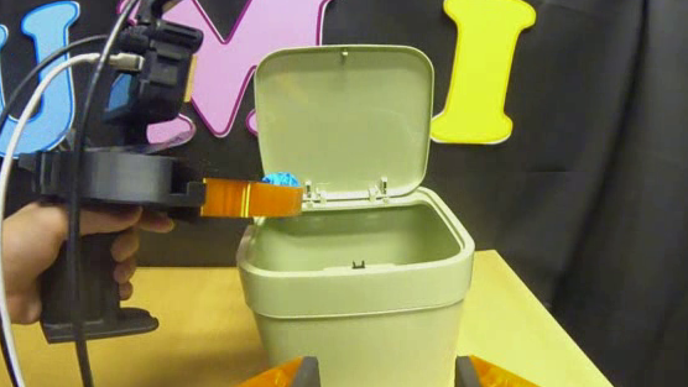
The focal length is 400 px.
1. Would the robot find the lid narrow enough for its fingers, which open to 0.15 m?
Nope.
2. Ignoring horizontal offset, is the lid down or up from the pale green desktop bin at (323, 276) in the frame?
Up.
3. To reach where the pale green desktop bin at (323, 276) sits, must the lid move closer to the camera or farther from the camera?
Closer.
